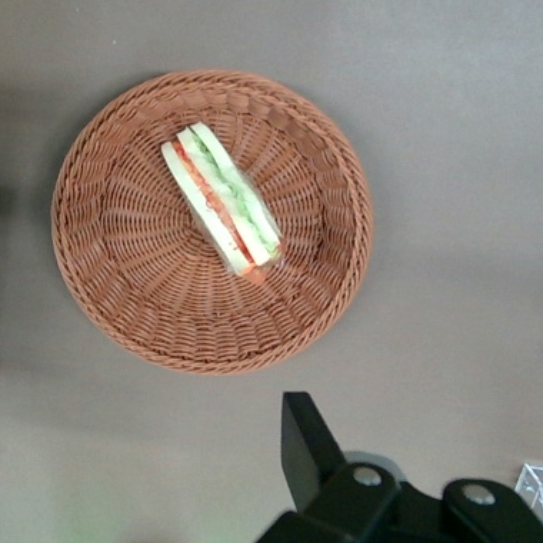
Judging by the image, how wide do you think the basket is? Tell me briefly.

Just about 28.9 cm.

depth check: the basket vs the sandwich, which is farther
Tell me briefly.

My answer is the basket.

